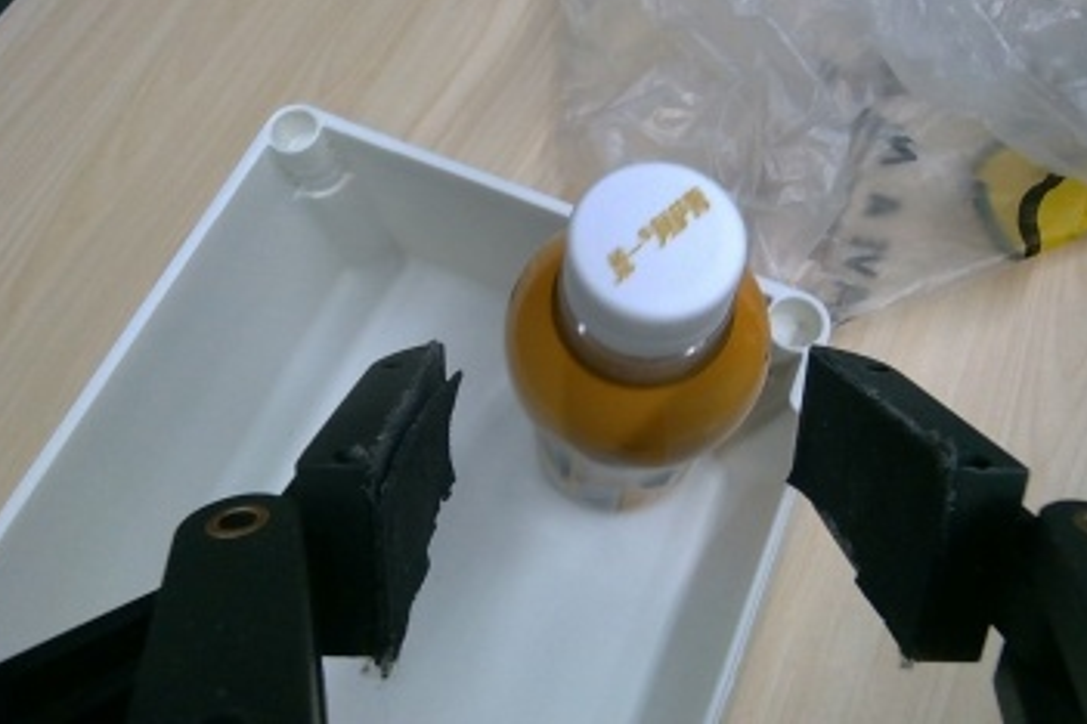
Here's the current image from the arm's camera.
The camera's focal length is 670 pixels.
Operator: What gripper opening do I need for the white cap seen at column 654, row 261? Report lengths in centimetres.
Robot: 3 cm
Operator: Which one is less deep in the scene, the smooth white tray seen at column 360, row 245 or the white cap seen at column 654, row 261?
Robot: the white cap
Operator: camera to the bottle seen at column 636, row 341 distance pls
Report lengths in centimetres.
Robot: 11 cm
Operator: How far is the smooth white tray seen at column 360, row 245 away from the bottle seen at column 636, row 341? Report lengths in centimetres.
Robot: 20 cm
